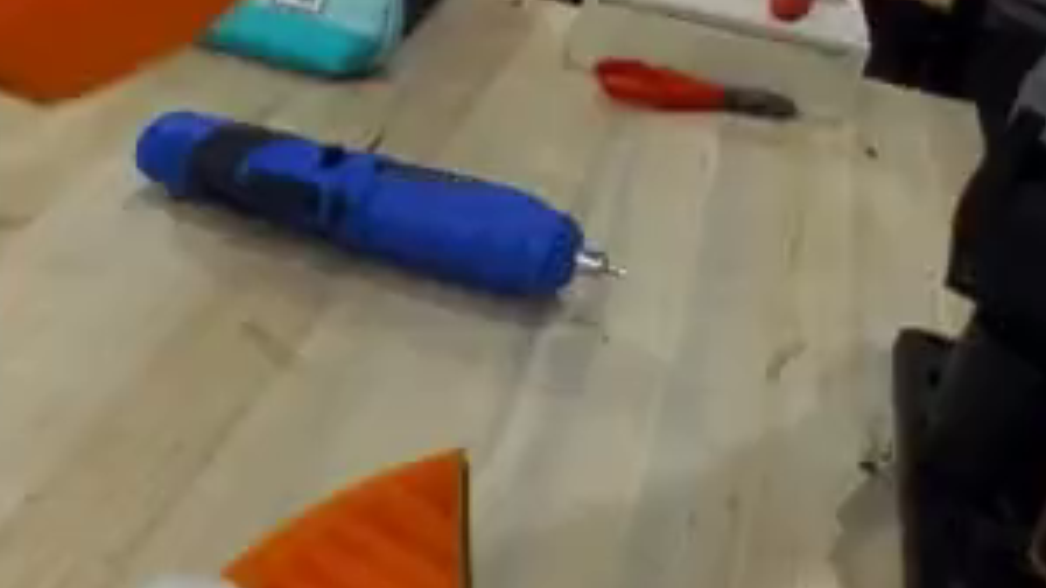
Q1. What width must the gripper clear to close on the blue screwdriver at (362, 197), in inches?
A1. 1.9 in

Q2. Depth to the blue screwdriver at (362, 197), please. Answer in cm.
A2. 55.8 cm

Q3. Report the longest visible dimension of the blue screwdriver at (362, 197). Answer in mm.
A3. 223 mm

